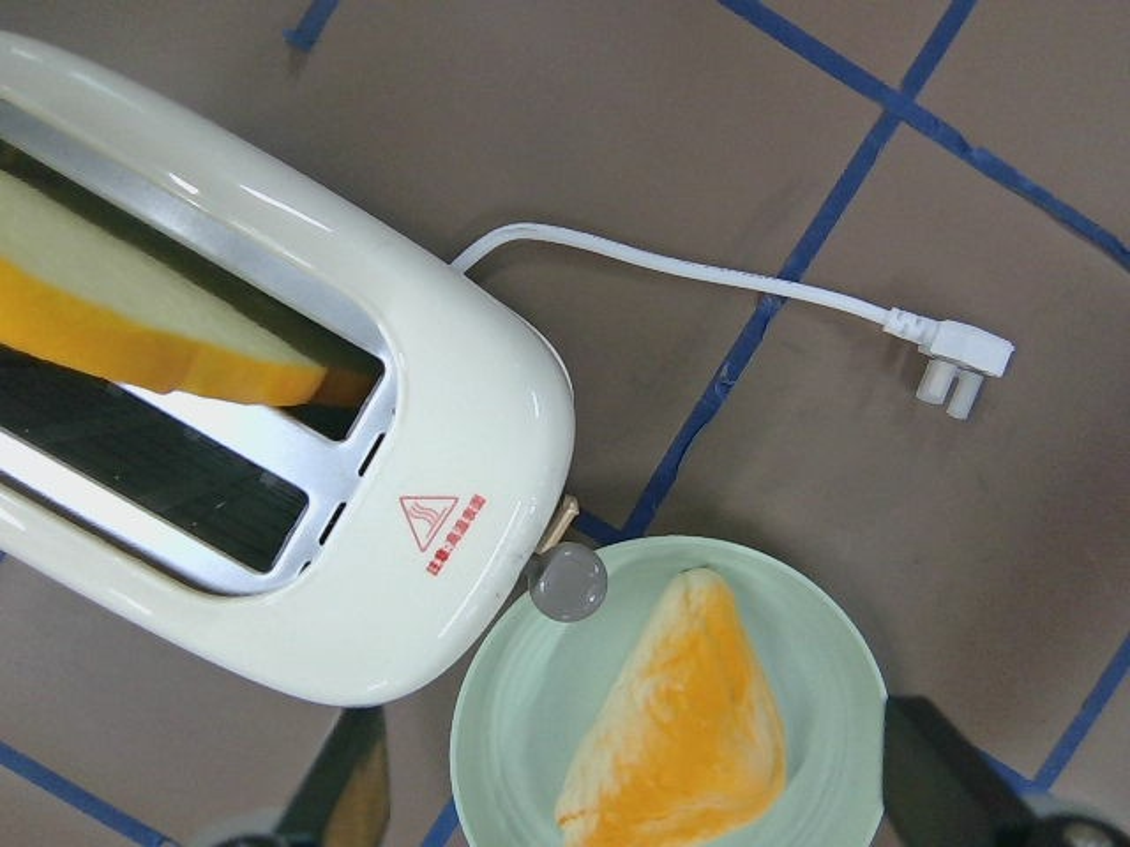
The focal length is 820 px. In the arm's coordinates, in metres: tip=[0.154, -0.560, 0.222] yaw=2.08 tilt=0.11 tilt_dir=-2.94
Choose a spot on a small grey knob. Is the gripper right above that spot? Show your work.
Small grey knob: pixel (567, 574)
Going straight down, the gripper lands at: (599, 613)
Offset right in the picture: about -0.009 m
Offset up in the picture: about 0.012 m
Picture right, in the arm's axes = (cos(yaw), sin(yaw)) = (cos(2.08), sin(2.08)) = (-0.487, 0.873)
Picture up, in the arm's axes = (-sin(yaw), cos(yaw)) = (-0.873, -0.487)
Move = offset right * picture right + offset up * picture up = -0.009 * (-0.487, 0.873) + 0.012 * (-0.873, -0.487) = (-0.006, -0.014) m
Goal = tip + move = (0.154, -0.560) + (-0.006, -0.014) = (0.148, -0.574) m
Distance to move = sqrt((-0.006)^2 + (-0.014)^2) = 0.015 m
Lined up (within 0.02 m)? 0.015 < 0.02, so yes
